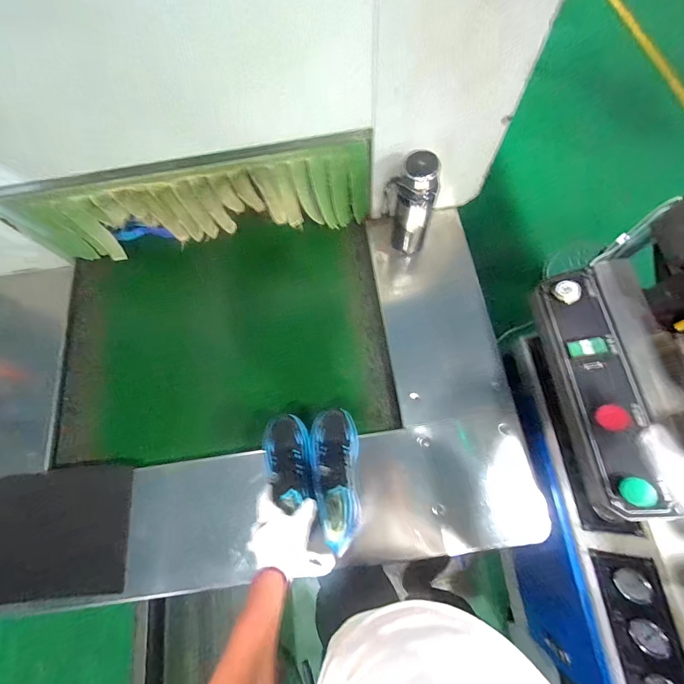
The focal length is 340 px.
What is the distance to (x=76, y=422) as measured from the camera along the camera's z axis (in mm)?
776

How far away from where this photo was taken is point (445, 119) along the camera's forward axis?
0.65 metres

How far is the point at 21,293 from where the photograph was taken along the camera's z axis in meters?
1.03

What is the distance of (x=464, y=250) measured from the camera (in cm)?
82.0

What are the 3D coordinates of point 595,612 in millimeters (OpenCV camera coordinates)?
(493, 525, 656)

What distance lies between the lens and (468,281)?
31.72 inches

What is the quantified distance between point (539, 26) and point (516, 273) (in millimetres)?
1255

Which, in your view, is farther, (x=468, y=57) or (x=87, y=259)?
(x=87, y=259)

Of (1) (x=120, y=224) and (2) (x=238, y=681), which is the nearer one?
(2) (x=238, y=681)

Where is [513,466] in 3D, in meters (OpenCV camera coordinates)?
(0.346, 0.251, 0.679)

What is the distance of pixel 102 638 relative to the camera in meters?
1.25

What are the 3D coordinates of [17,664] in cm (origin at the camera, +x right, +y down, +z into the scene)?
(-117.7, 117.2, 122.6)

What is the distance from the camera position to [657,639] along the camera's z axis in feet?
1.91

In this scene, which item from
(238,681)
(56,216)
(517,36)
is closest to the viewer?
(238,681)

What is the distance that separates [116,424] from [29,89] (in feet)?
2.06

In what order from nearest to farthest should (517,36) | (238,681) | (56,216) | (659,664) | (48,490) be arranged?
(238,681), (517,36), (659,664), (56,216), (48,490)

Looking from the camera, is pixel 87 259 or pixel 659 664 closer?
pixel 659 664

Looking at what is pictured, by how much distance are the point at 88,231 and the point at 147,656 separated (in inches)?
46.91

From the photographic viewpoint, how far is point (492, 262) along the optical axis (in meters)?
1.73

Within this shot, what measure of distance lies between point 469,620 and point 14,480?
40.33 inches

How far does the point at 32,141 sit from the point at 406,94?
0.65 meters

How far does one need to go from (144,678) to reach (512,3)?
172.2 centimetres

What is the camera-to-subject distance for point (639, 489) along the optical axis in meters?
0.49
